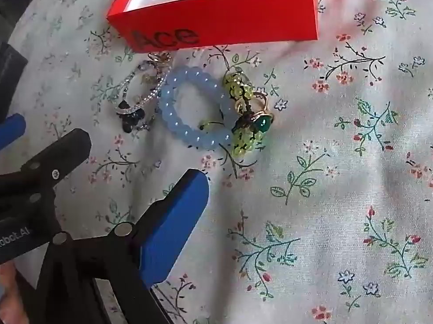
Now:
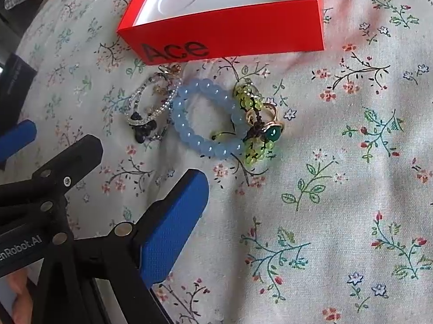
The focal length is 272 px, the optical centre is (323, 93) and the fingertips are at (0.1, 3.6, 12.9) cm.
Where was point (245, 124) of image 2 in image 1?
[234, 114]
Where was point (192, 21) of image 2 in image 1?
[183, 6]
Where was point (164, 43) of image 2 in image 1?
[154, 30]
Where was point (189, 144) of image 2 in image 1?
[176, 134]
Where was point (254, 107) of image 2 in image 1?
[244, 96]
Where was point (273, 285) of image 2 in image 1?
[261, 282]
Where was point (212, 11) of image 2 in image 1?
out of view
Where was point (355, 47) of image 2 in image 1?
[350, 37]
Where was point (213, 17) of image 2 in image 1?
[205, 3]
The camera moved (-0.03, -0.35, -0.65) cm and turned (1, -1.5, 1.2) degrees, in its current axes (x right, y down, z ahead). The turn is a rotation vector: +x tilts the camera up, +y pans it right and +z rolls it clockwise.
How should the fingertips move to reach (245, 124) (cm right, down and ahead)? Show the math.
In image 1: (234, 114)
Lens distortion: small
With the camera's turn undone = (234, 114) rotated by (-1, 1.5, -1.2) degrees = (242, 120)
Parallax in y = 120 - 124 = -4 px, too small to triangulate
Depth by eye: about 18.6 cm
Right of the camera: about -5.5 cm
Down from the camera: about 2.2 cm
From the fingertips = (right, down, depth) - fingertips = (-5.5, 2.2, 18.6) - (0.1, 3.6, 12.9) = (-5.6, -1.4, 5.7) cm
Between the fingers? no
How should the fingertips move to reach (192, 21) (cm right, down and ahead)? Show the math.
In image 1: (183, 6)
Lens distortion: too large to triangulate
Depth by eye: about 18.0 cm
Right of the camera: about -9.7 cm
Down from the camera: about -5.4 cm
From the fingertips = (right, down, depth) - fingertips = (-9.7, -5.4, 18.0) - (0.1, 3.6, 12.9) = (-9.8, -9.0, 5.1) cm
Between the fingers? no
